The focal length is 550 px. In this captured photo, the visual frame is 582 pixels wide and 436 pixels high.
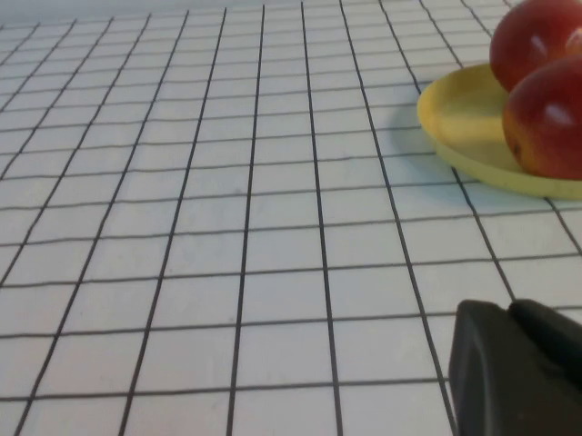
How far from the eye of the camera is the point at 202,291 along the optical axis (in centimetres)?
31.9

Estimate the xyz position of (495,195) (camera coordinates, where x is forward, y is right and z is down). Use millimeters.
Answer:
(363, 136, -20)

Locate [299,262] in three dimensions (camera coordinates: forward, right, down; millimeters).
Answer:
(331, 7, 22)

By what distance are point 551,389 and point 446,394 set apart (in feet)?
0.598

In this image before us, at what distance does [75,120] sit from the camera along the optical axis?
0.515 m

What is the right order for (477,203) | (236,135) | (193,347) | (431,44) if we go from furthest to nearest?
(431,44) → (236,135) → (477,203) → (193,347)

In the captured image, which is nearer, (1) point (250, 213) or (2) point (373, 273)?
(2) point (373, 273)

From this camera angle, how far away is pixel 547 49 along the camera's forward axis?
0.395 m

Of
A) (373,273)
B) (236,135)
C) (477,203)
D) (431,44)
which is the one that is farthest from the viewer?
(431,44)

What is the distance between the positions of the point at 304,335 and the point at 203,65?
1.298ft

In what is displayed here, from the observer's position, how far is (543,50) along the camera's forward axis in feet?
1.298

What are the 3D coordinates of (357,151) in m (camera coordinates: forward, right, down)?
(0.424, 0.054, -0.057)

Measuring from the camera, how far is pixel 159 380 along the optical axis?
27.3cm

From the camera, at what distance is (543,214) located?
1.127 ft

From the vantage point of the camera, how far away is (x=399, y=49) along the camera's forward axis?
57.5cm

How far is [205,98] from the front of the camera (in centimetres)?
52.6

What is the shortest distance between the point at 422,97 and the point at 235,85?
19.4cm

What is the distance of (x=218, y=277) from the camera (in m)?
0.327

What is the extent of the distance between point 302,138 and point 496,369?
0.375 metres

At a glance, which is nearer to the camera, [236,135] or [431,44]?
[236,135]

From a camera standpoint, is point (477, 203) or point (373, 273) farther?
point (477, 203)

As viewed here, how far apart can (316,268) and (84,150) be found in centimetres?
25.3
